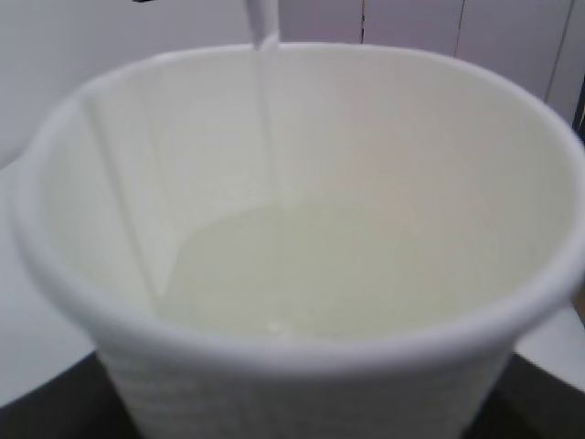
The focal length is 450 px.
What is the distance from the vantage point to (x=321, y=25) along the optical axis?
1.965 m

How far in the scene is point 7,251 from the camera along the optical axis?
39.9 cm

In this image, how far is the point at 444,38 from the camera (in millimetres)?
2091

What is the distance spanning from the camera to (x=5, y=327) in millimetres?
325

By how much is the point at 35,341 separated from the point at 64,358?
30 mm

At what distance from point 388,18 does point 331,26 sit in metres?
0.264

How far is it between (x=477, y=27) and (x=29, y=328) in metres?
2.218

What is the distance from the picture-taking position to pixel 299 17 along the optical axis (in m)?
1.930

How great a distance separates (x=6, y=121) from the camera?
57.5 cm

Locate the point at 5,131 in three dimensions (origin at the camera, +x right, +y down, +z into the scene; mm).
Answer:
(-364, -93, 575)

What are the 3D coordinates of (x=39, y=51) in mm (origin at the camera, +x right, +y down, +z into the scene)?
(-328, -199, 589)

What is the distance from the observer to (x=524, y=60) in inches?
85.62

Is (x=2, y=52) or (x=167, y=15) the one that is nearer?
(x=2, y=52)

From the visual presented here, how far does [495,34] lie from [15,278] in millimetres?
2244

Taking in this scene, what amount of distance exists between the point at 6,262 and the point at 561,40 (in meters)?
2.453

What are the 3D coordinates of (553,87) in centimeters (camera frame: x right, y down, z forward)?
(129.9, -58.4, 225.9)

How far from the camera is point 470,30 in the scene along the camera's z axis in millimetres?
2077

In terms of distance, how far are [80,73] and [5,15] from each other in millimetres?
122

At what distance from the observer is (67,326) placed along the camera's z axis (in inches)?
12.86
